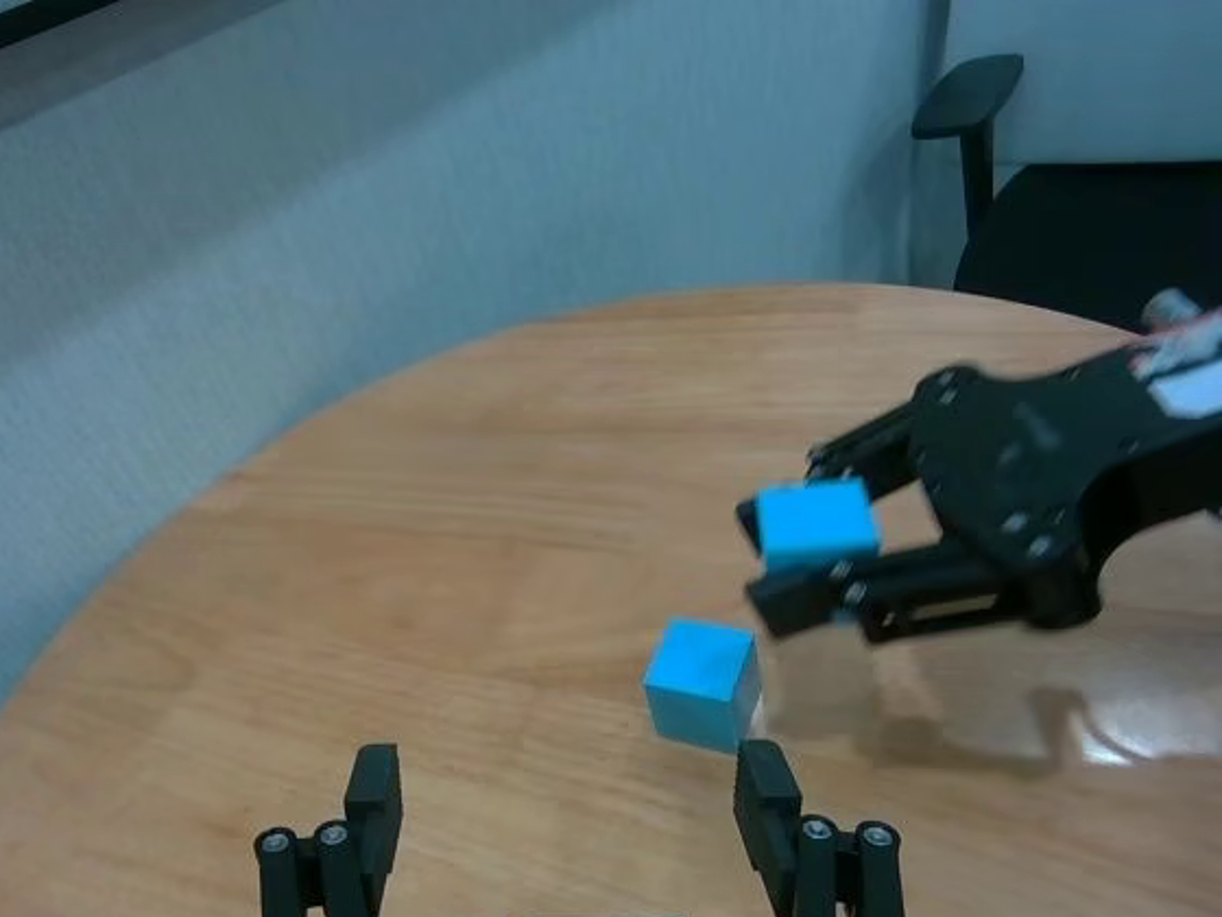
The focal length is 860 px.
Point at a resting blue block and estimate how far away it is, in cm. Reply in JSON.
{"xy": [703, 680], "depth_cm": 27.9}
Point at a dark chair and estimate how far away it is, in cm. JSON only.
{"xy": [972, 129], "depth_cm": 99.0}
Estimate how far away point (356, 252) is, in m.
0.559
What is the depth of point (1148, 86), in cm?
104.5
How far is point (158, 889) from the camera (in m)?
0.314
